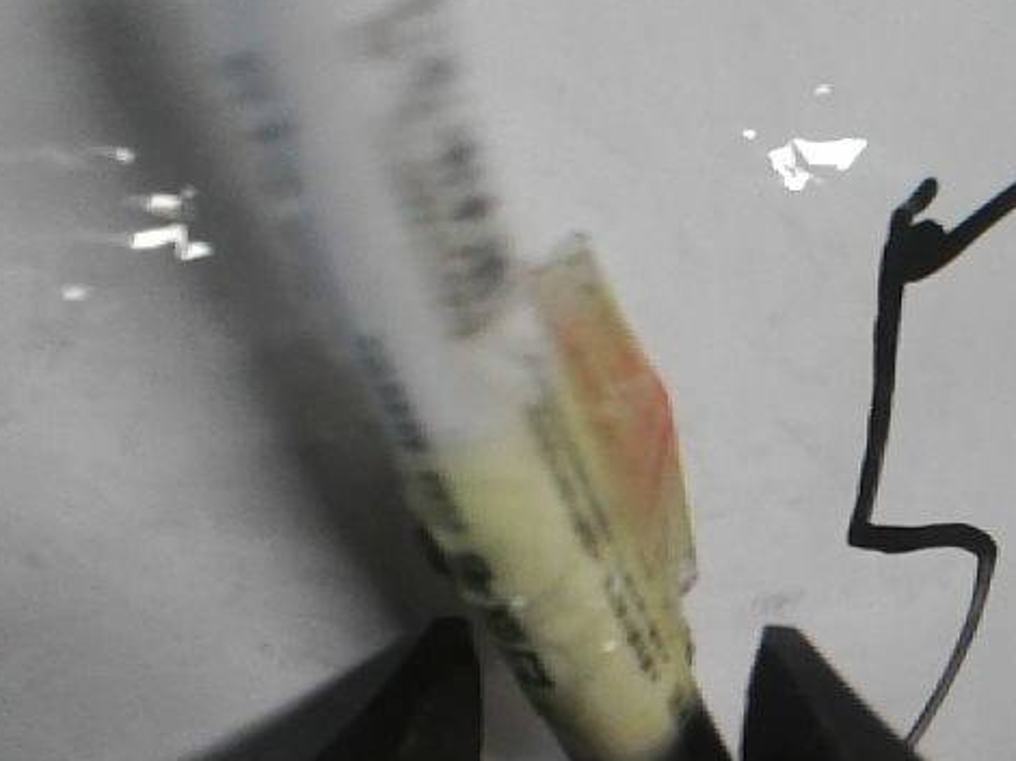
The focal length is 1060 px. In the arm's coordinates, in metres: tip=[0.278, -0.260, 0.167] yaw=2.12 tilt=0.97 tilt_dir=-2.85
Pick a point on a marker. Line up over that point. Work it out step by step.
Marker: pixel (547, 571)
Going straight down, the gripper lands at: (607, 699)
Error right in the image ≈ -0.017 m
Error up in the image ≈ 0.000 m
Image right, in the arm's axes = (cos(yaw), sin(yaw)) = (cos(2.12), sin(2.12)) = (-0.522, 0.853)
Image up, in the arm's axes = (-sin(yaw), cos(yaw)) = (-0.853, -0.522)
Move = error right · image right + error up · image up = -0.017 · (-0.522, 0.853) + 0.000 · (-0.853, -0.522) = (0.009, -0.015) m
Target = tip + move = (0.278, -0.260) + (0.009, -0.015) = (0.287, -0.275) m
Length of the move = √(0.009² + (-0.015)²) = 0.017 m
Lined up already (within 0.02 m)? 0.017 < 0.02, so yes
